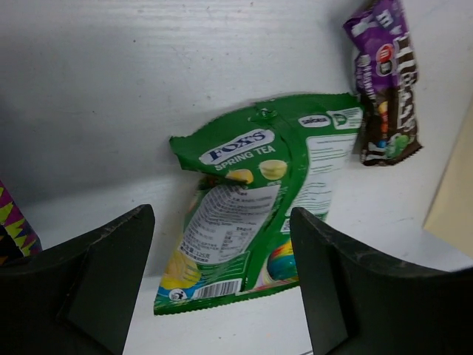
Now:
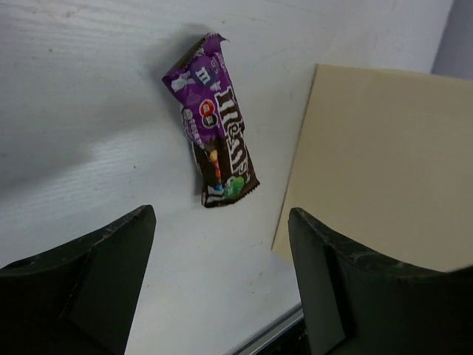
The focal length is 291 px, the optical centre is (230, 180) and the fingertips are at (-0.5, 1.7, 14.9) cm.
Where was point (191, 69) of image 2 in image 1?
[373, 12]
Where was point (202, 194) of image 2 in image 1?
[362, 151]
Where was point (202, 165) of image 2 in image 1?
[367, 120]
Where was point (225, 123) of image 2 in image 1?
[400, 72]
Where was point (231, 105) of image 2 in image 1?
[409, 52]
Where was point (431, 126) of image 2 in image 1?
out of view
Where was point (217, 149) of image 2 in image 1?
[388, 100]
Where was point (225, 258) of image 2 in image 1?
[374, 227]
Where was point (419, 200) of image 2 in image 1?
out of view
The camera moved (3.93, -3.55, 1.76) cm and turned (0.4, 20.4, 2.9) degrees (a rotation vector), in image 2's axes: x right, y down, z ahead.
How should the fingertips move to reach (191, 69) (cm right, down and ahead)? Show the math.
Same point in image 1: (373, 12)
Lens distortion: small
Corrected for the turn = (373, 12) rotated by (-0.4, -20.4, -2.9) degrees = (252, 26)
Disparity in x = 252 - 191 = 61 px
Pixels from centre = 252 - 230 = 22 px
Depth = (focal length * move right - pixels from centre * move ahead) / disparity = (291 * 3.93 - 22 * 1.76) / 61 = (1143.63 - 38.72) / 61 = 1104.91 / 61 = 18.1 cm
Right of the camera = (x - centre x) * depth / focal length = (191 - 230) * 18.1 / 291 = -2.4 cm
Down from the camera = (y - centre y) * depth / focal length = (69 - 180) * 18.1 / 291 = -6.9 cm
Offset = (right, down, depth) - fingertips = (-2.4, -6.9, 18.1) - (-0.5, 1.7, 14.9) = (-1.9, -8.6, 3.2) cm
If I closed now, would that point be between the fingertips? no
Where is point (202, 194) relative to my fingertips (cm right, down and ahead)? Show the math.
Same point in image 1: (362, 151)
Lens distortion: small
Corrected for the turn = (362, 151) rotated by (-0.4, -20.4, -2.9) degrees = (249, 152)
Disparity in x = 249 - 202 = 47 px
Pixels from centre = 249 - 230 = 19 px
Depth = (focal length * move right - pixels from centre * move ahead) / disparity = (291 * 3.93 - 19 * 1.76) / 47 = (1143.63 - 33.44) / 47 = 1110.19 / 47 = 23.6 cm
Right of the camera = (x - centre x) * depth / focal length = (202 - 230) * 23.6 / 291 = -2.3 cm
Down from the camera = (y - centre y) * depth / focal length = (194 - 180) * 23.6 / 291 = 1.1 cm
Offset = (right, down, depth) - fingertips = (-2.3, 1.1, 23.6) - (-0.5, 1.7, 14.9) = (-1.8, -0.6, 8.7) cm
If I closed now, would that point be between the fingertips? no
